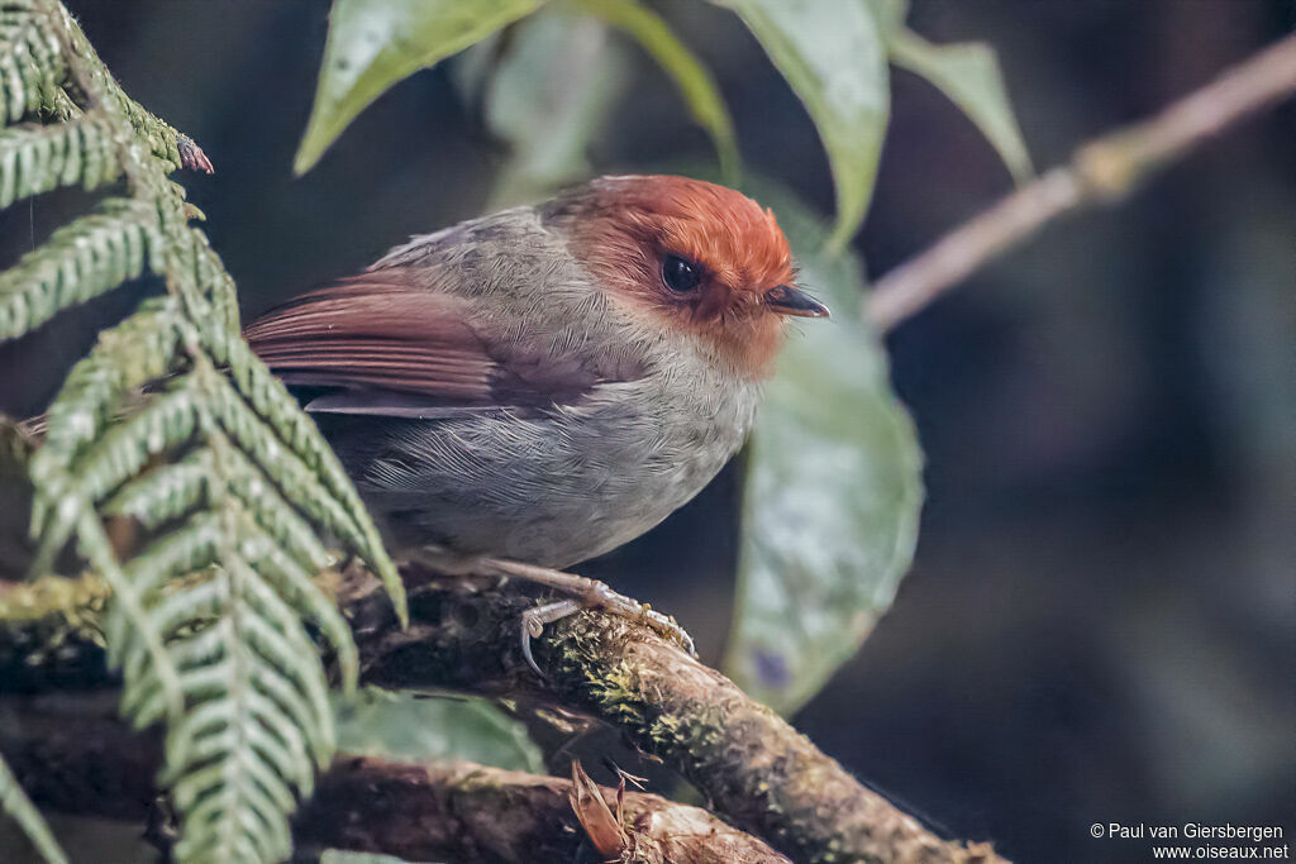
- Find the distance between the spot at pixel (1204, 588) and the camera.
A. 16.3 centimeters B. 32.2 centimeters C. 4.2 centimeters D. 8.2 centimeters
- B
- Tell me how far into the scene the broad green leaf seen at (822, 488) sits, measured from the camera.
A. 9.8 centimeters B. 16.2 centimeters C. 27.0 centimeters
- C
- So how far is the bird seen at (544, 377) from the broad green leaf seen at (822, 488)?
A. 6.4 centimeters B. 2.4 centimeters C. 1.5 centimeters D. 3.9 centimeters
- A
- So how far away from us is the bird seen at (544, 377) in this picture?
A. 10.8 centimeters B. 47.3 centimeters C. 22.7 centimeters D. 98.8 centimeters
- C
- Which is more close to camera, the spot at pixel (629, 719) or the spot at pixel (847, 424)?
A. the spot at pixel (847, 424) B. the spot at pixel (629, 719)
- B
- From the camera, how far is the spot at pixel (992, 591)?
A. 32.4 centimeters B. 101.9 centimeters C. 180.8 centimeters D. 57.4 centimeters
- A
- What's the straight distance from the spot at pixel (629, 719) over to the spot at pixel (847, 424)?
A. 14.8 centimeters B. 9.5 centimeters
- B
